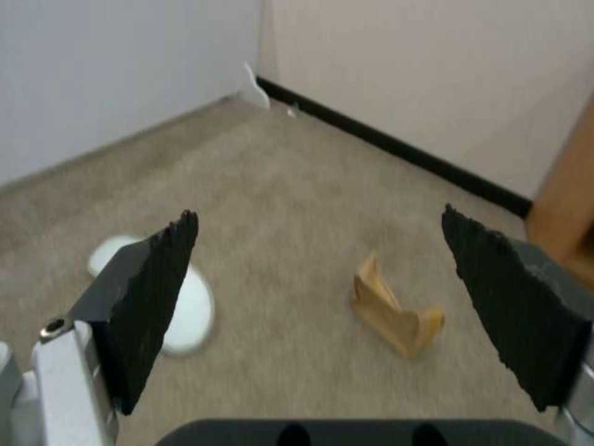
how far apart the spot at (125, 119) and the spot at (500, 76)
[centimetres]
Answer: 114 centimetres.
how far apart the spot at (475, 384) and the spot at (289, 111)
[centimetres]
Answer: 100 centimetres.
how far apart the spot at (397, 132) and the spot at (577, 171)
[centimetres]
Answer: 54 centimetres.
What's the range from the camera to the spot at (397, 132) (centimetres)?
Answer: 117 centimetres.
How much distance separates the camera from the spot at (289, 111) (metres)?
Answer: 1.29 metres.
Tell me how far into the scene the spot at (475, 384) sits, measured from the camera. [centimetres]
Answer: 56 centimetres.
